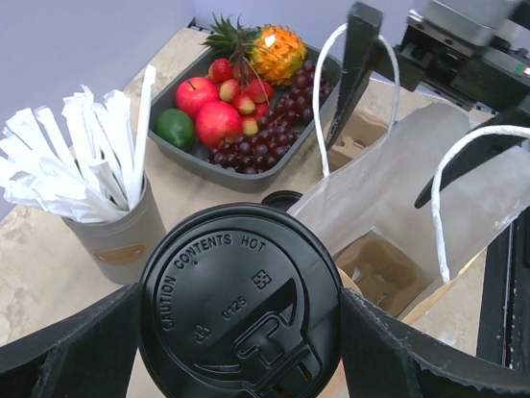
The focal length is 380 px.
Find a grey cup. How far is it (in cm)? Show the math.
Location: (120, 245)
Edge pixels: (91, 255), (160, 219)
Size in the image = √((160 - 91)² + (255 - 219)²) = 78 px
Actual size ≈ 9.1 cm
Depth = focal length × actual size / size in the image = 380 × 9.1 / 78 = 44.3 cm
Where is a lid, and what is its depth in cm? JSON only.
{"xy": [239, 312], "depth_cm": 14.3}
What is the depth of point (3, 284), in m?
0.514
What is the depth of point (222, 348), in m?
0.142
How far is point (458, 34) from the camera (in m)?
0.210
